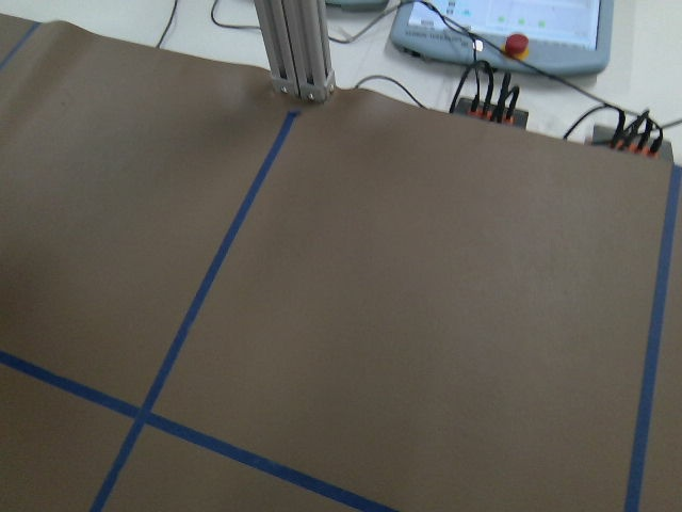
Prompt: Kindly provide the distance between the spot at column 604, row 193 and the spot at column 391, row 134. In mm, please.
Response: 223

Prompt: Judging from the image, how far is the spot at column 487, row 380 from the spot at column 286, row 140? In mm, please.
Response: 323

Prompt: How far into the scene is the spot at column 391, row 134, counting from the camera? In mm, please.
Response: 536

